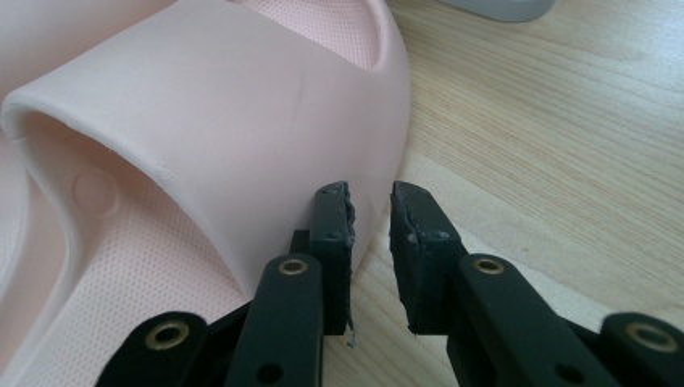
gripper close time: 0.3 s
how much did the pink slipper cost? Can't tell the slipper's price from a photo.
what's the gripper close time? The gripper close time is 0.3 s.
What's the z-distance of the spot at [599, 107] from the camera? 14.9 centimeters or so.
Assess if the spot at [386, 203] is at a larger distance from the camera than the strap at [242, 137]. (Y/N) Y
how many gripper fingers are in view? Two fingers
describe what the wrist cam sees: A black two-finger gripper is open near the edge of a pale pink slipper on a light wood-grain surface, with part of a grey object at the top edge.
